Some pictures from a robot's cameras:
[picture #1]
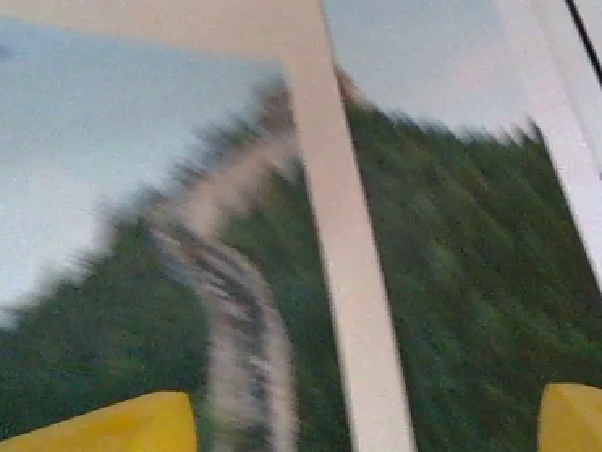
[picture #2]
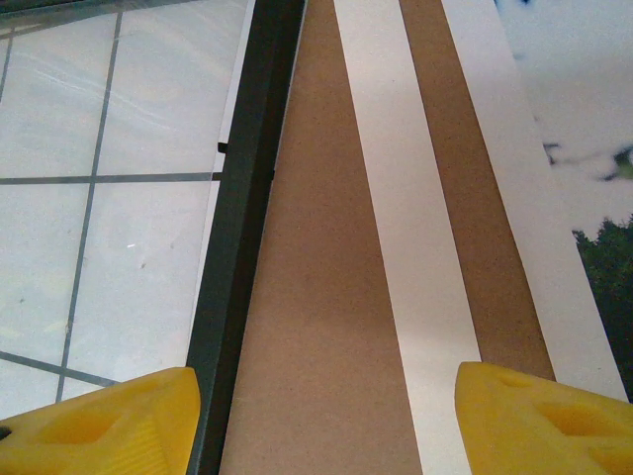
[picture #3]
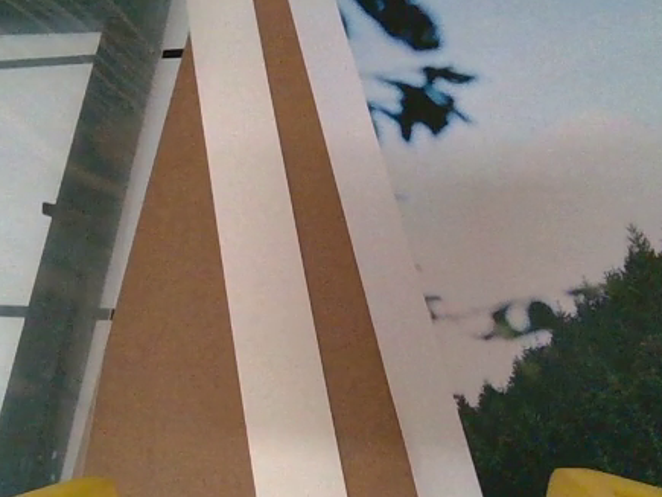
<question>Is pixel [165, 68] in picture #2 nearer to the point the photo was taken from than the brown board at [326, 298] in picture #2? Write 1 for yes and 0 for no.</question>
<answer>0</answer>
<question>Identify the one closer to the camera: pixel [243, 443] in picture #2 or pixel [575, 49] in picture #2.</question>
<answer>Pixel [575, 49] in picture #2</answer>
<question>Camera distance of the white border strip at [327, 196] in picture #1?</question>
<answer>Approx. 25.8 centimetres</answer>
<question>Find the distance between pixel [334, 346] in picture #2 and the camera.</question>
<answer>Approx. 14.3 centimetres</answer>
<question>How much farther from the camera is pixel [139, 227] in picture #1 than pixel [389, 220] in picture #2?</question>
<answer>11.9 centimetres</answer>
